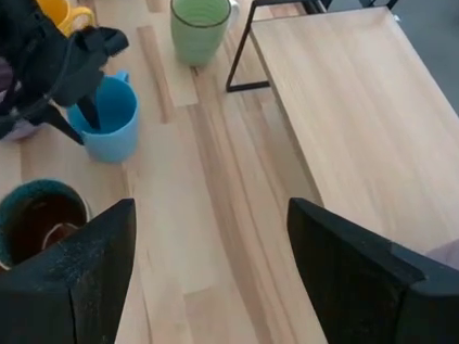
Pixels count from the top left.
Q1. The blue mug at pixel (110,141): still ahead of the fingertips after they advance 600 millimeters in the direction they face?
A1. Nope

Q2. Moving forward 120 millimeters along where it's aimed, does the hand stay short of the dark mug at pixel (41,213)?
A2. Yep

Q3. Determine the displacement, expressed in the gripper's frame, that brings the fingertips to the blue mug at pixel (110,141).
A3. Shift 103 millimeters to the left, 87 millimeters down and 318 millimeters forward.

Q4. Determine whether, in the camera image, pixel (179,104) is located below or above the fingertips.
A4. Pixel (179,104) appears above the fingertips in the camera image.

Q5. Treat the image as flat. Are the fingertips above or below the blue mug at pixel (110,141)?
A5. In the image, the fingertips are below the blue mug at pixel (110,141).

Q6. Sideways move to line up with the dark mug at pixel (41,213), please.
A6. Around 179 millimeters to the left.

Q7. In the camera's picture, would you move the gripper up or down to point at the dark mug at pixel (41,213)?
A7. In the picture, down.

